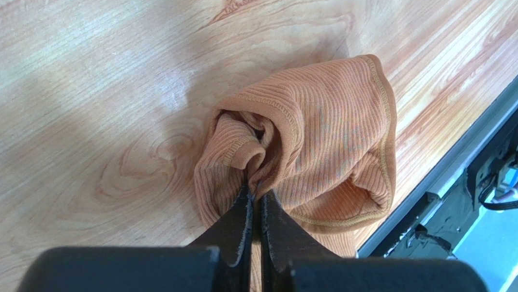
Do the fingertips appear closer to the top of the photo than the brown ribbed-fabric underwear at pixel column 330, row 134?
no
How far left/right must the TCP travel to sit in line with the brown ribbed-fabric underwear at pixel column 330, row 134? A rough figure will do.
right 3 centimeters
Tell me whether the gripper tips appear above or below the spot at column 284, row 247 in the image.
above
